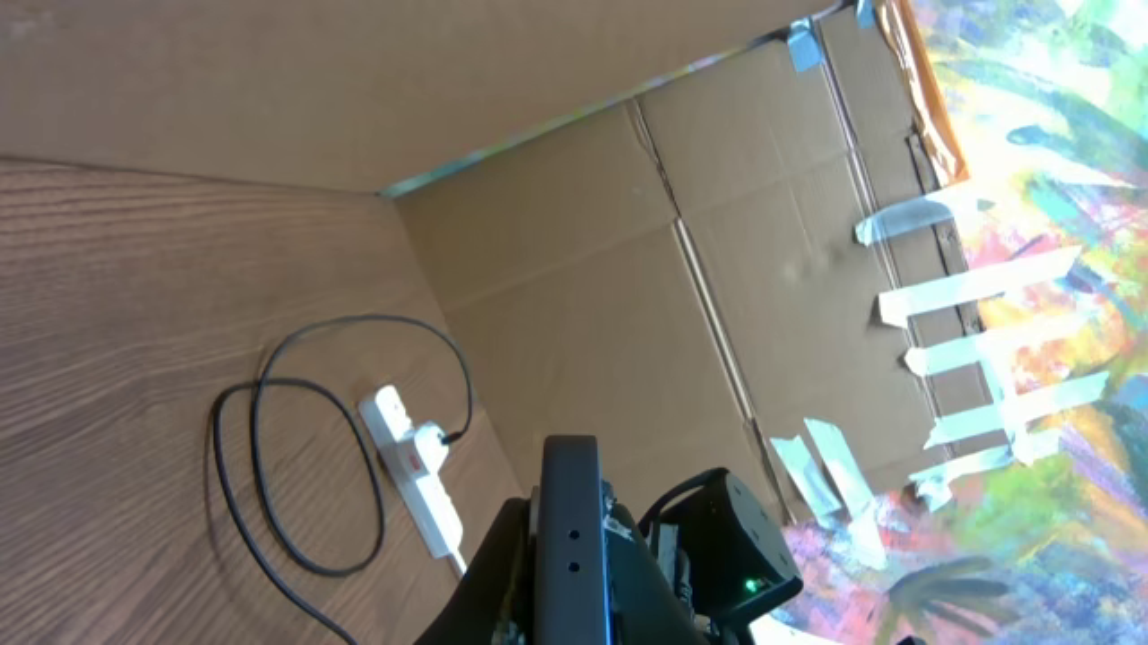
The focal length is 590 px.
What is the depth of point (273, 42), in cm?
36.3
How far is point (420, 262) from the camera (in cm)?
101.0
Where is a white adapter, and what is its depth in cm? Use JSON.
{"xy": [413, 448], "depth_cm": 63.1}
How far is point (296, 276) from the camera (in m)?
0.617
